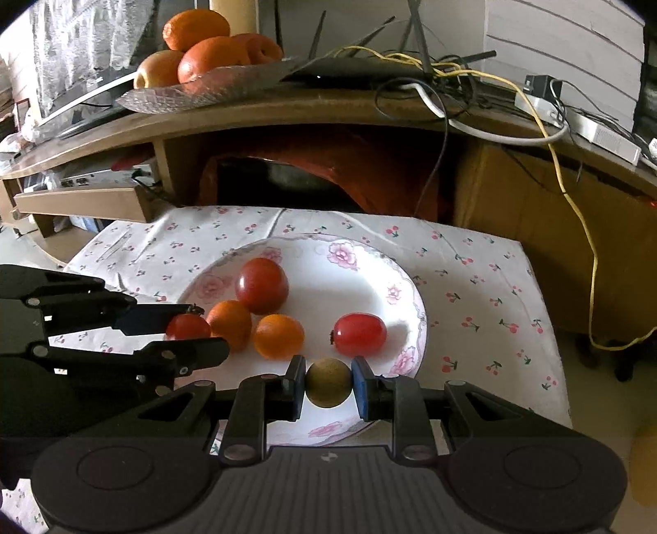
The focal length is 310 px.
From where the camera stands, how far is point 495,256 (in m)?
0.284

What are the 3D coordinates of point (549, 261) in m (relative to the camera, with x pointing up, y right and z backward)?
(0.035, 0.279, -0.320)

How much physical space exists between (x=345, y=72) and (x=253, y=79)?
0.134 meters

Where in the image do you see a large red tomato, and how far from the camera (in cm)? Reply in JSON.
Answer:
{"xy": [262, 286], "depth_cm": 21.4}

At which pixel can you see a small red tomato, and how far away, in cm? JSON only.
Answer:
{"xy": [187, 327], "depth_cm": 16.2}

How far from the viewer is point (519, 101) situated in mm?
379

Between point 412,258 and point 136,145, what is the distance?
0.510 m

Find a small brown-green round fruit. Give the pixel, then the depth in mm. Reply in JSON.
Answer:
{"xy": [329, 383], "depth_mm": 126}

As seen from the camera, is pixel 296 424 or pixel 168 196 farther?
pixel 168 196

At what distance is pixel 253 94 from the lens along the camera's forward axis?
1.030 ft

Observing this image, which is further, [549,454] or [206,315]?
[206,315]

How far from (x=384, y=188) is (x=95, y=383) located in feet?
1.295

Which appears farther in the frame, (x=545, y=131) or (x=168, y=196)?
(x=168, y=196)

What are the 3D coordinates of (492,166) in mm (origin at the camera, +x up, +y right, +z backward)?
(132, 174, -280)

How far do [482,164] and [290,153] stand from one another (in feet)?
0.797

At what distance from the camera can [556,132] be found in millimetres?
242

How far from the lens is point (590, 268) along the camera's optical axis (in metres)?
0.296

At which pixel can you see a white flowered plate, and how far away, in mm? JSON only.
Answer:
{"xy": [370, 263], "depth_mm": 243}

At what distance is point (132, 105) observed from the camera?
0.263 m

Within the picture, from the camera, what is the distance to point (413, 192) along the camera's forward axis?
0.435 metres

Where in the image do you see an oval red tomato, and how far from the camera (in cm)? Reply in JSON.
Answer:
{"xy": [360, 334], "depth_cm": 19.2}

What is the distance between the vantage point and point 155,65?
0.248 m
